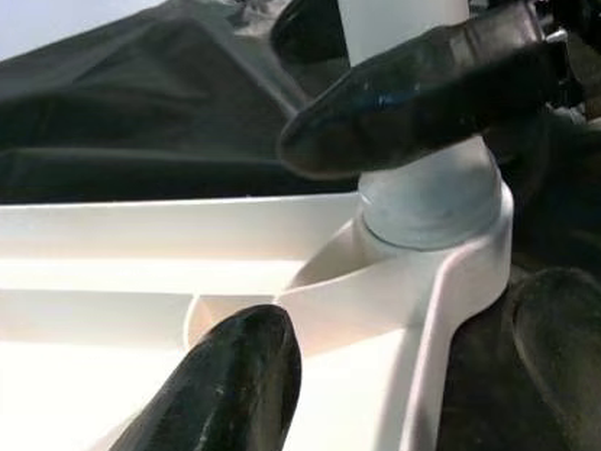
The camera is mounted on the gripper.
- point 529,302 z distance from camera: 95mm
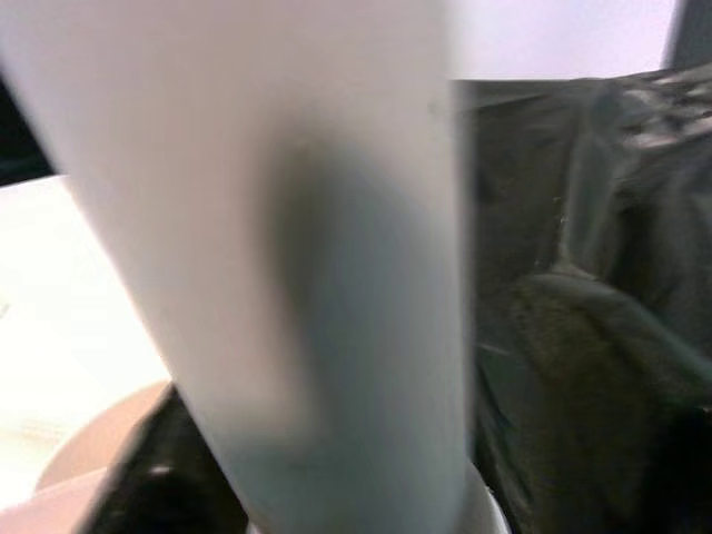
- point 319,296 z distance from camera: 65mm
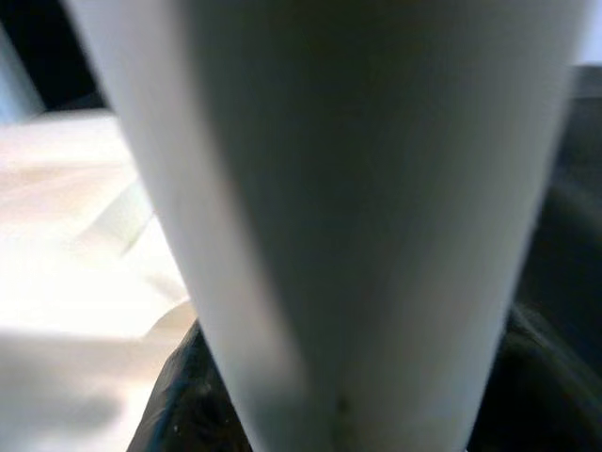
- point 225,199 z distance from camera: 64mm
